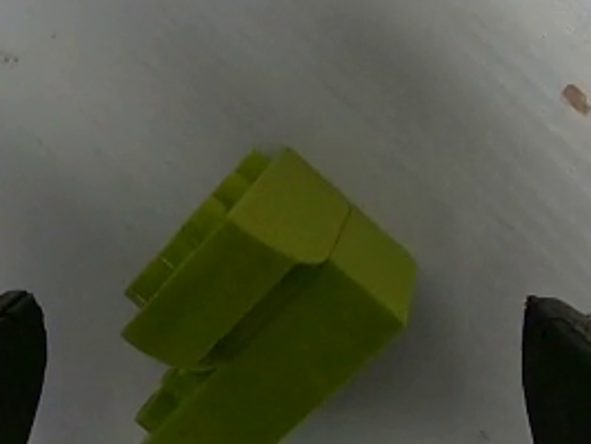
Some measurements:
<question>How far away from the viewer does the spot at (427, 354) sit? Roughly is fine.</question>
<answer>The depth is 8 inches.</answer>
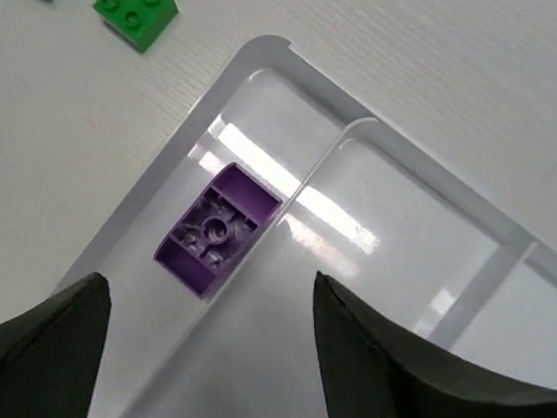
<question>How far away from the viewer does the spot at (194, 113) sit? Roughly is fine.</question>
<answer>The depth is 10 inches.</answer>
